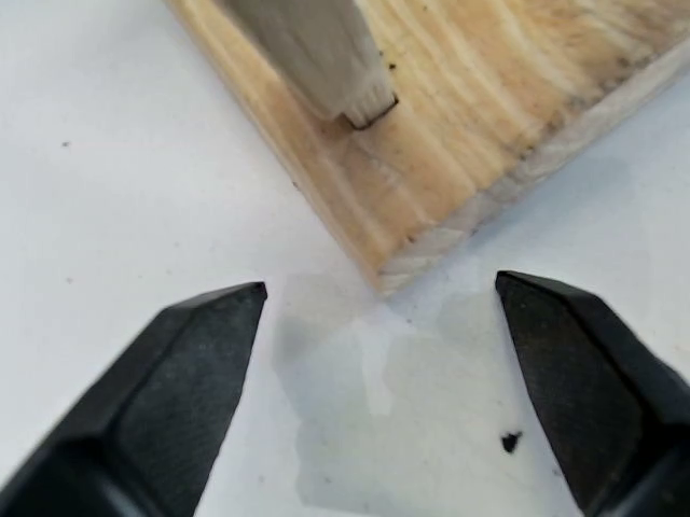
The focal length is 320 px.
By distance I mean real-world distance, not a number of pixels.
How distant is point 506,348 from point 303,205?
8.3 centimetres

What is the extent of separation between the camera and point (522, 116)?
3.17 inches

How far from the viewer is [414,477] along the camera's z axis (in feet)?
0.30

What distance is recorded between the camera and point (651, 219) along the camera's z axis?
98 millimetres

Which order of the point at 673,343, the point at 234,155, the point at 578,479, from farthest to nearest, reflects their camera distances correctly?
1. the point at 234,155
2. the point at 673,343
3. the point at 578,479

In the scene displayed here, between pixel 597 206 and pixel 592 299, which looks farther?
pixel 597 206

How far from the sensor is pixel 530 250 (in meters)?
0.10

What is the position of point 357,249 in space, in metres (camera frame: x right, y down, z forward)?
(0.001, -0.007, 0.086)

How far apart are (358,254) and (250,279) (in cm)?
4.9

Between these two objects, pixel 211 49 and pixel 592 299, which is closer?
pixel 592 299

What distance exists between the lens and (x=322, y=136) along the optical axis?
3.69 inches

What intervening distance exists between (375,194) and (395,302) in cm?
3.8

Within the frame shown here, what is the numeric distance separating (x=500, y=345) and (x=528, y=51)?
0.263 ft

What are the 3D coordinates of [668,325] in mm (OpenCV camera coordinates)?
(89, 14, 91)

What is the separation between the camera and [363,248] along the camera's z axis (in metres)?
0.09

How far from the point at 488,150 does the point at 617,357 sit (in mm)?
53

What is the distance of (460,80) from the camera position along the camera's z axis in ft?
0.28

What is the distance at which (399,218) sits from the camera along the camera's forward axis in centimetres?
8.3

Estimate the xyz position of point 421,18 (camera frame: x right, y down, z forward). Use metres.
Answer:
(0.020, -0.075, 0.095)

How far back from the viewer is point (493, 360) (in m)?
0.10

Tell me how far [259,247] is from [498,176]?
8.1cm

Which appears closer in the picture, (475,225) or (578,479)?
(578,479)

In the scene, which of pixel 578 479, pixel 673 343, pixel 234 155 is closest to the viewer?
pixel 578 479
